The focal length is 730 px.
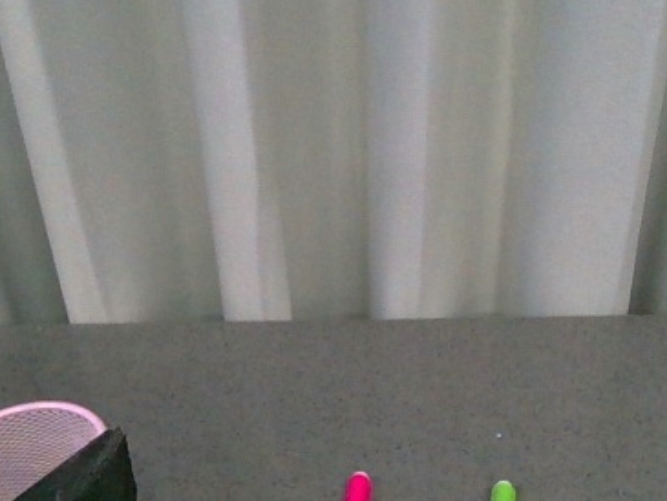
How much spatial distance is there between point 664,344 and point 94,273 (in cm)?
50.7

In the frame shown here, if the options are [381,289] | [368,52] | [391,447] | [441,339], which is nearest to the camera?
[391,447]

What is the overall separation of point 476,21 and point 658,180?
22.2 centimetres

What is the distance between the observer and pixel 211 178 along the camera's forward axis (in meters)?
0.622

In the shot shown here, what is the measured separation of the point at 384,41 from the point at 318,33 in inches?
2.42

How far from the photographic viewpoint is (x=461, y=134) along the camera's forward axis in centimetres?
61.1

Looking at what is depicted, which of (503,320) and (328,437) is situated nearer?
(328,437)

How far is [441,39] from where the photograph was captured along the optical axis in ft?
1.824

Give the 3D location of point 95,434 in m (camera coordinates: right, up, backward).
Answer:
(-0.127, -0.099, -0.388)

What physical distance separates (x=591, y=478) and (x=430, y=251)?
0.244 m

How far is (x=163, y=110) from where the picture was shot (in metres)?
0.647

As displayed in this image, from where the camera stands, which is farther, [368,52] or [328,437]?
[368,52]

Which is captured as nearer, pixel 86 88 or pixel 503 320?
pixel 86 88

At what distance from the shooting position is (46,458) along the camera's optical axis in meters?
0.419

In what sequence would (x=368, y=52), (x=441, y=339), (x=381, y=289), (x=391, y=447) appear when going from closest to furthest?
1. (x=391, y=447)
2. (x=368, y=52)
3. (x=441, y=339)
4. (x=381, y=289)

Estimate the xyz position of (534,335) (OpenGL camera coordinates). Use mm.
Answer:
(180, -76, -641)

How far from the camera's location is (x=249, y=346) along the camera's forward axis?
642 mm

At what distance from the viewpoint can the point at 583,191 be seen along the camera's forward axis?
0.619 m

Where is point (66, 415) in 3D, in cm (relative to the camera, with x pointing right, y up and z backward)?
(-14.9, -9.3, -40.8)

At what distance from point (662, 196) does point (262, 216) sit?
35.9 centimetres

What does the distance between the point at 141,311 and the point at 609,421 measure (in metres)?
0.435

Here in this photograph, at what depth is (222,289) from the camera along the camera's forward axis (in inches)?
26.91

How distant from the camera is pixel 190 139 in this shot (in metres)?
0.658
